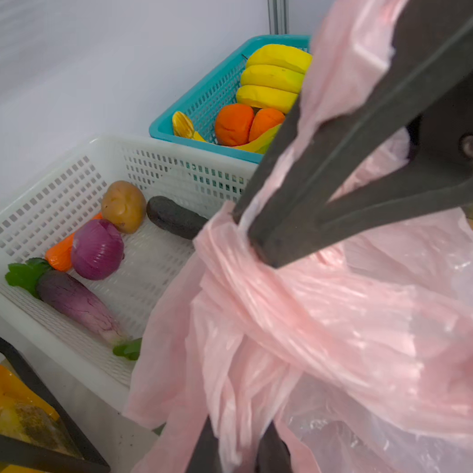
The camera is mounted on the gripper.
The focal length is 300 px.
The gripper lines up with the pink bag at (364, 347) by moving to the right.
from the camera's view, the onion is, relative to the pink bag at (364, 347), on the left.
In distance from the camera, the onion compared with the pink bag at (364, 347) is farther.
Toward the pink bag at (364, 347), the onion must move in the image in this vertical direction: down.
